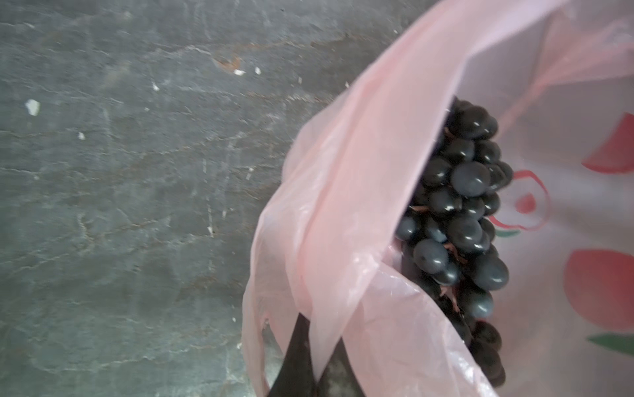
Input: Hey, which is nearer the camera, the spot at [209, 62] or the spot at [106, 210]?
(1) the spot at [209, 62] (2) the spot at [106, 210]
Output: 2
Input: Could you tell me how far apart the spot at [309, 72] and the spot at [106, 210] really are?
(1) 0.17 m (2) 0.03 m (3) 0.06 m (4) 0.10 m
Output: 1
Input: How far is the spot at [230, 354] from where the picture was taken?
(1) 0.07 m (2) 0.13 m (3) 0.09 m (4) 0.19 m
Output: 2
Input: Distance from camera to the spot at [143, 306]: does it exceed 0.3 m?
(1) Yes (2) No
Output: 2
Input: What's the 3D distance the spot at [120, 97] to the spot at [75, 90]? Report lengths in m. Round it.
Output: 0.03 m
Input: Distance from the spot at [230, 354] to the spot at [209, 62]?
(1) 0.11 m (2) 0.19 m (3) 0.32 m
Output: 2
